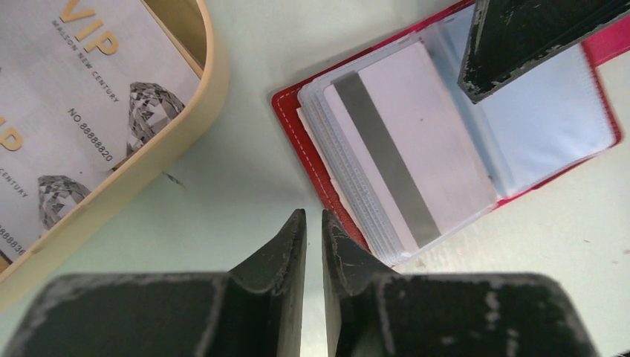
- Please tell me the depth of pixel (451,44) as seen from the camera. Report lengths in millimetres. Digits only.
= 155
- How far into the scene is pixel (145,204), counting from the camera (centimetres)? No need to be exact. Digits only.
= 16
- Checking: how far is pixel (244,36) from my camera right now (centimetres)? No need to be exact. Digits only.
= 16
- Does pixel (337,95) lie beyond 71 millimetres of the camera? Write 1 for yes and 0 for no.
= 1
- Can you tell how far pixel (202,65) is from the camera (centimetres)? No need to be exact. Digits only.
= 13
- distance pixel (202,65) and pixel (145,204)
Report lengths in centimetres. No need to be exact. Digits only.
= 7
